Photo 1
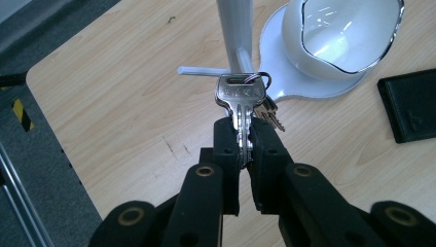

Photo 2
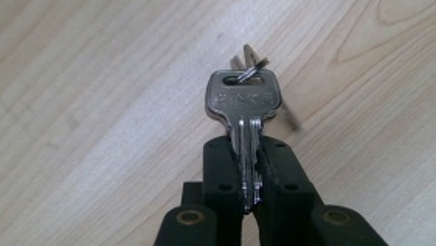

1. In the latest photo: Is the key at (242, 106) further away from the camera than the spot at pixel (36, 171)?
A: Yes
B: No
B
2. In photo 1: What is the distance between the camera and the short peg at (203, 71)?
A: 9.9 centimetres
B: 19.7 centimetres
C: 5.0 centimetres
B
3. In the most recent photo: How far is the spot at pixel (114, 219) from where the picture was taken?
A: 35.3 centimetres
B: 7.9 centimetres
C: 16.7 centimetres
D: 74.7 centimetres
C
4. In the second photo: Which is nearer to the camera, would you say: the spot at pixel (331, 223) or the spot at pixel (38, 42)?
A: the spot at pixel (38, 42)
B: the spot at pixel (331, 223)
B
